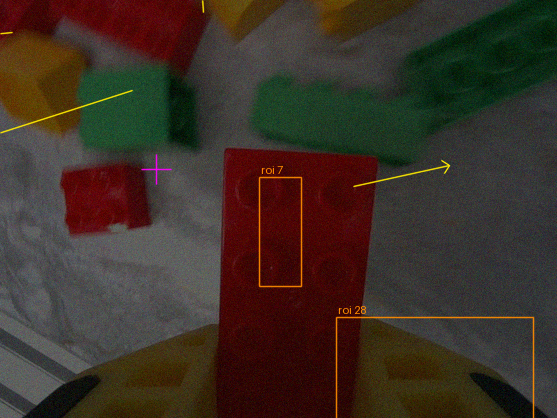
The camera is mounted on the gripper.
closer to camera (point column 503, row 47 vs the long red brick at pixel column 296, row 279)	The long red brick at pixel column 296, row 279
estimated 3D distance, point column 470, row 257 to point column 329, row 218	11.1 centimetres
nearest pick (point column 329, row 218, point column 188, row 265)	Point column 329, row 218
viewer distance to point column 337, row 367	7.1 centimetres
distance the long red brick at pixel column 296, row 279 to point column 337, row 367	2.1 centimetres
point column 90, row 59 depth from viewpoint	17.2 centimetres
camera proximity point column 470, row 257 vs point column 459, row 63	Point column 459, row 63
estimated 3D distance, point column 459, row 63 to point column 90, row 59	17.2 centimetres
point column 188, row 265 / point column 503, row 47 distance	16.1 centimetres
